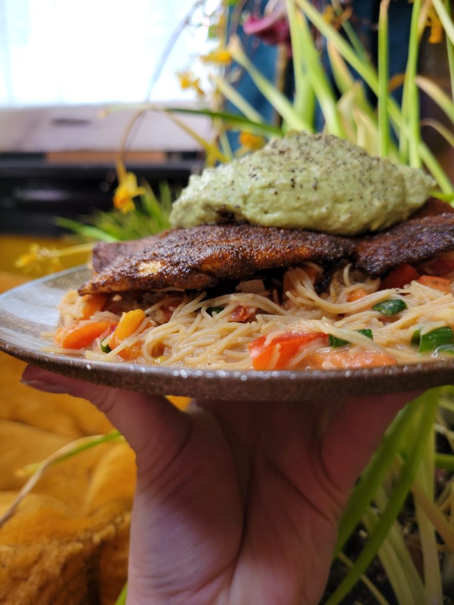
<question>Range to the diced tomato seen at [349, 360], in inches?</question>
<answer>Close to 10 inches.</answer>
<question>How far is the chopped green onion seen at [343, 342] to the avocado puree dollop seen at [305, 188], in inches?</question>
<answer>approx 3 inches</answer>
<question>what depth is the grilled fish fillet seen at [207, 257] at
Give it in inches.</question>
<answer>Estimated at 11 inches.</answer>
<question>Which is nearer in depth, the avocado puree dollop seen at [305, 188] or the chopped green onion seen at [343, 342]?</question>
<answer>The chopped green onion is the nearer one.</answer>
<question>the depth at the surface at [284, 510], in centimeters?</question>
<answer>Roughly 34 centimeters from the viewpoint.</answer>
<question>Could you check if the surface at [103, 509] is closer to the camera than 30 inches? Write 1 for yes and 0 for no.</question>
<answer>1</answer>
